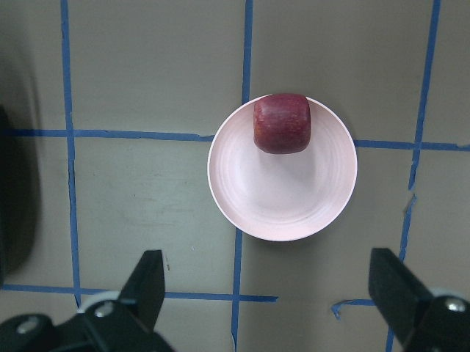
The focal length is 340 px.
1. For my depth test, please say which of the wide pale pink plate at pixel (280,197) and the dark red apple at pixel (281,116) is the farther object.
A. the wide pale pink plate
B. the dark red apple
A. the wide pale pink plate
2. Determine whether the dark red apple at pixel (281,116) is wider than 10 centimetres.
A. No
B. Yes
A. No
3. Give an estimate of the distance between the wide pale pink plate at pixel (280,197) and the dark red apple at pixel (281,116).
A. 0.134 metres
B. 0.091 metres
A. 0.134 metres
